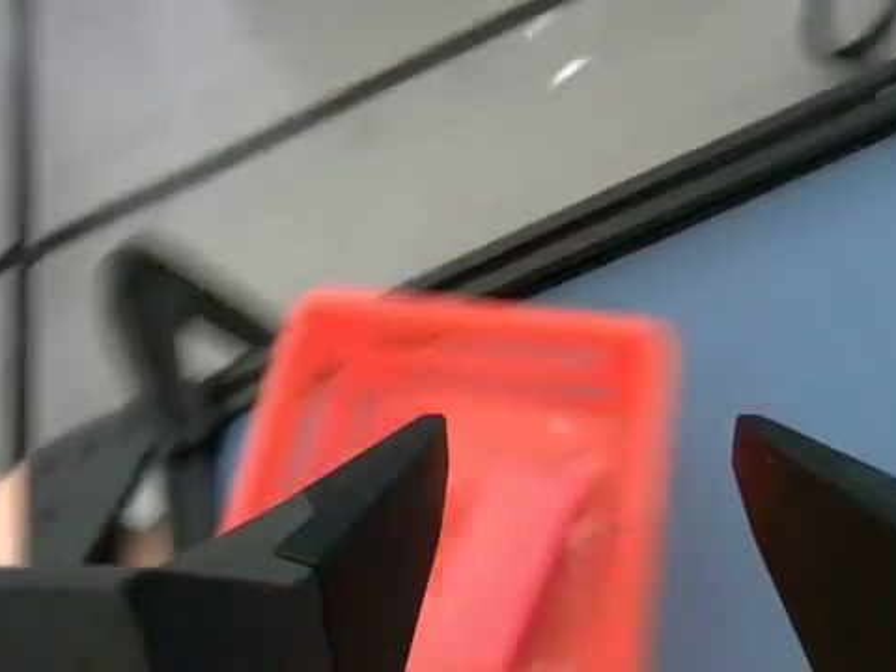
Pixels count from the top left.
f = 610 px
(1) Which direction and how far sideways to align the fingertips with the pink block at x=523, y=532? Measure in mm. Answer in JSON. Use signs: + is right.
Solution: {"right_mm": -14}
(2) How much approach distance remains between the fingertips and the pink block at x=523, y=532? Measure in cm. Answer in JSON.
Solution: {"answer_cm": 5.1}
